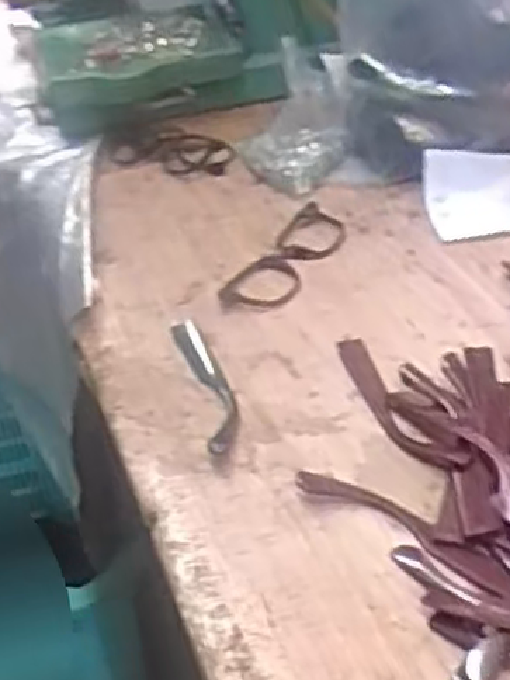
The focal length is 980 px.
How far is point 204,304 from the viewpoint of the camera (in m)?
0.738

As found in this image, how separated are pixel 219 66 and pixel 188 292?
318 millimetres

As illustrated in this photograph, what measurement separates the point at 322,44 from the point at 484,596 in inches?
25.21

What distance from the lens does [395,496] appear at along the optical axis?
564mm

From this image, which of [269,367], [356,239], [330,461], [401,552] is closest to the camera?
[401,552]

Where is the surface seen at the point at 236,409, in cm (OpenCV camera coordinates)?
(-1.2, 4.6, 63.8)

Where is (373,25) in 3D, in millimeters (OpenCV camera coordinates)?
(109, -289, 909)

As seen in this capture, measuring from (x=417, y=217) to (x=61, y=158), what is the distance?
337 mm

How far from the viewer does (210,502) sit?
57.8cm

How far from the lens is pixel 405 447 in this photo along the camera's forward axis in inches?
23.30

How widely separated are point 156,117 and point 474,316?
46.6cm

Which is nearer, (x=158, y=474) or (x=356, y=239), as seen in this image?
(x=158, y=474)

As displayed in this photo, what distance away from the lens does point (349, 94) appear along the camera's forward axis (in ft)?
2.899

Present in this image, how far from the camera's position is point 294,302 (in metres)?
0.730

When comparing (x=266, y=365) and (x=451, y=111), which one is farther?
(x=451, y=111)

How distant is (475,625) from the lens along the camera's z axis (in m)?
0.480

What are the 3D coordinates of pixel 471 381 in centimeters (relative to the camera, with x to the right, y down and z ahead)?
(13.7, 2.6, 61.4)

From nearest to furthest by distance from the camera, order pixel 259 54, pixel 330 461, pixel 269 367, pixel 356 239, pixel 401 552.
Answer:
pixel 401 552, pixel 330 461, pixel 269 367, pixel 356 239, pixel 259 54

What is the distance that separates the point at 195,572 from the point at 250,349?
0.645 feet

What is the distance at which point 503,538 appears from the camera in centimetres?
51.3

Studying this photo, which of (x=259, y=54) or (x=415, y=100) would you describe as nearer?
(x=415, y=100)

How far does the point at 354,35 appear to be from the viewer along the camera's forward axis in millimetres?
928

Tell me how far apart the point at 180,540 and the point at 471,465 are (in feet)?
0.566
